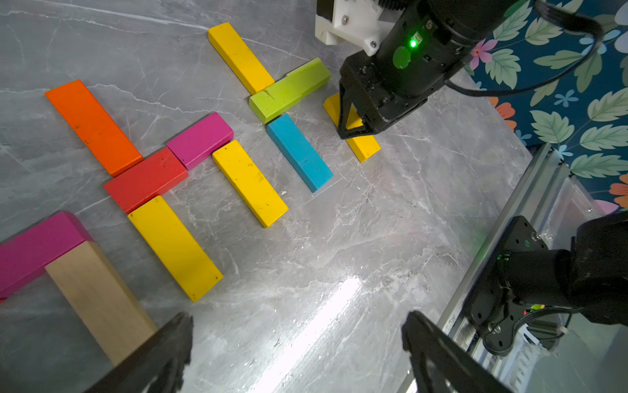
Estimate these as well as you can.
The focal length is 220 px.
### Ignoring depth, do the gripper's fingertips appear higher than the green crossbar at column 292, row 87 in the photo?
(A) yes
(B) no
(B)

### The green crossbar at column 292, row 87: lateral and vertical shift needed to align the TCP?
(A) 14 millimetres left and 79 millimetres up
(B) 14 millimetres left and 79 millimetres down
(A)

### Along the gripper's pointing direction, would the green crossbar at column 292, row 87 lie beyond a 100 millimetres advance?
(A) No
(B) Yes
(B)

